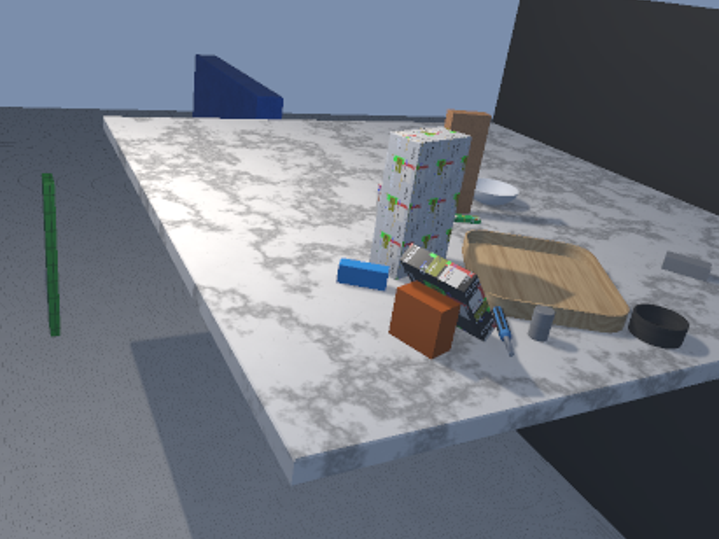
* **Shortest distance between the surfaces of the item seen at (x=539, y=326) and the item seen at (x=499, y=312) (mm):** 25
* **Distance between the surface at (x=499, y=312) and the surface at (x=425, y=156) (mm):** 218
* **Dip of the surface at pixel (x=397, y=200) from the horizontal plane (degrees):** 90
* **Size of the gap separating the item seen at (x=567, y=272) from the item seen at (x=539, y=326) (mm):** 27
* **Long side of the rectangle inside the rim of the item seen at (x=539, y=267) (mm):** 235
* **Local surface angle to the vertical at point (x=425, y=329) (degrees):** 0
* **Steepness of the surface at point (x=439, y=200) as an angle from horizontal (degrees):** 90
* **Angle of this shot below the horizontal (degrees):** 25
